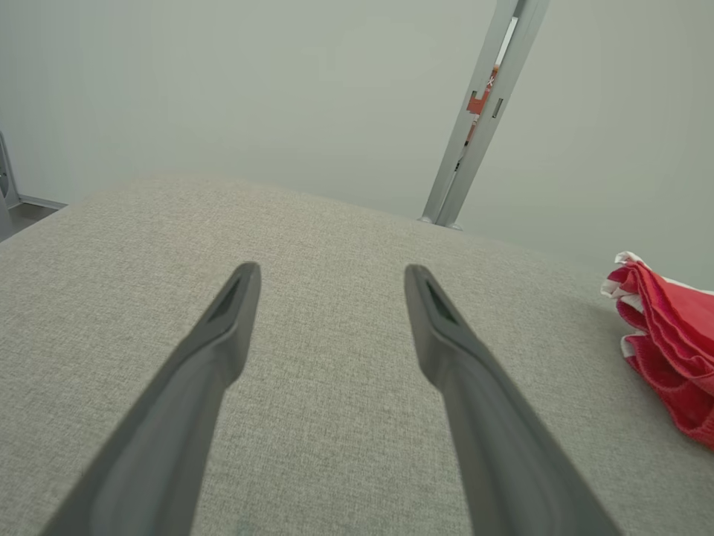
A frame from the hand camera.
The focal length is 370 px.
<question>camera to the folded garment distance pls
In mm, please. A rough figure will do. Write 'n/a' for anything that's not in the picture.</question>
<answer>247 mm.</answer>
